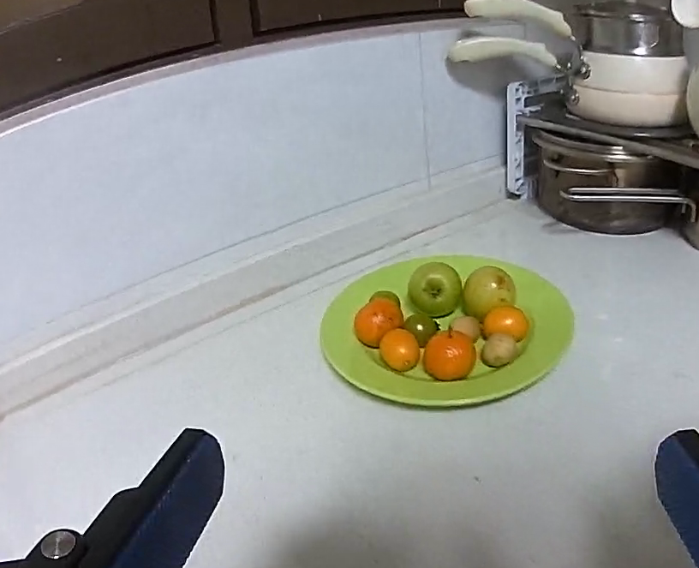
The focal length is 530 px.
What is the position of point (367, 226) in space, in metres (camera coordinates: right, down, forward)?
(0.020, -0.066, 0.605)

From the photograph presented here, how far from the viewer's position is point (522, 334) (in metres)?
0.410

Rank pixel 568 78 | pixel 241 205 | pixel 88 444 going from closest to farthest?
pixel 88 444 < pixel 241 205 < pixel 568 78

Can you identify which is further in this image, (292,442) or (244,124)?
(244,124)

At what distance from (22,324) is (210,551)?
29.7 cm

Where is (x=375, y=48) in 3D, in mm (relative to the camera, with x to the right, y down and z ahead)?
(22, -257, 537)

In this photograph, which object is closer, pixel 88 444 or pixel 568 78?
pixel 88 444

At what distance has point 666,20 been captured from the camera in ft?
1.549

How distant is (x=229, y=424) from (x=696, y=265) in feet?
1.668

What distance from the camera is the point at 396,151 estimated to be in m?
0.606

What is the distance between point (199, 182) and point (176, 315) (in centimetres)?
13.4

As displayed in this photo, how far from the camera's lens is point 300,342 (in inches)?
19.08

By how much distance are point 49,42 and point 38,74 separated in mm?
32

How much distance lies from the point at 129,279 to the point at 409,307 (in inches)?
10.86

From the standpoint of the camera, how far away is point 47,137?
40.0 cm

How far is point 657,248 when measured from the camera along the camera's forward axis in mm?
540

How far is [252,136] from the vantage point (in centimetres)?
50.7

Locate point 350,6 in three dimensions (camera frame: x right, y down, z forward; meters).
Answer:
(-0.009, -0.329, 0.568)

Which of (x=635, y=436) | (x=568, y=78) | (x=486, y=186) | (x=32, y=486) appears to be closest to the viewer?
(x=635, y=436)

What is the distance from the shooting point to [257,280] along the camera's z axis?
554 mm

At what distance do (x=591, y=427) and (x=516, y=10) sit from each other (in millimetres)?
448

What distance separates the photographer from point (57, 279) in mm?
449
